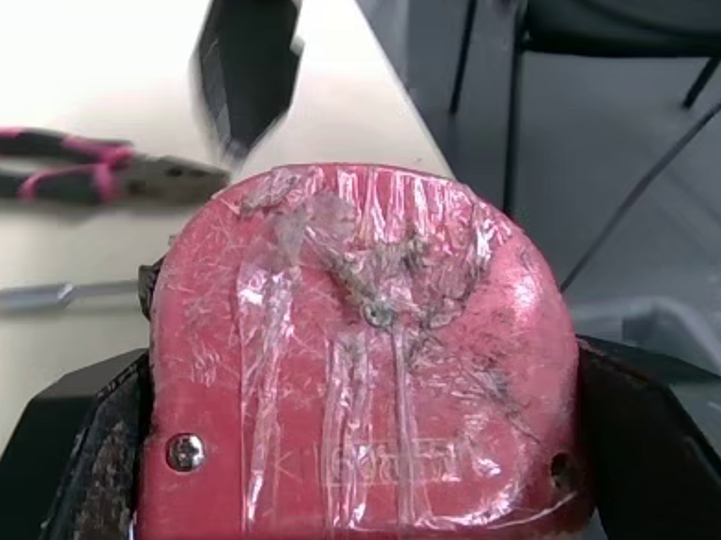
Query: What distance separates the spot at pixel x=565, y=504 from the red tape measure @ x=360, y=360? Give it in mm.
Result: My estimate is 29 mm.
Query: what is distance of the spot at pixel x=371, y=446 to the camera
Give it in mm.
Result: Roughly 85 mm from the viewpoint.
Query: What depth would a depth sensor at the camera report for the red tape measure @ x=360, y=360? Give it in mm.
Result: The camera is 91 mm from the red tape measure @ x=360, y=360.
Query: Estimate depth: the spot at pixel x=89, y=478. Give it in mm.
Result: It's about 68 mm away.
Query: The spot at pixel x=286, y=535 — depth? Give it in mm.
Result: The camera is 79 mm from the spot at pixel x=286, y=535.
Query: Can you estimate how far the spot at pixel x=316, y=500 is from the spot at pixel x=308, y=282? Give it in mm.
Result: I'd say 29 mm.
Query: Tell me how far it is between the spot at pixel x=286, y=535 and the spot at pixel x=89, y=478. Give it in mm.
Result: Roughly 23 mm in a straight line.
Query: How far does the camera sit from the spot at pixel x=565, y=504? Give it in mm.
Result: Its depth is about 87 mm.
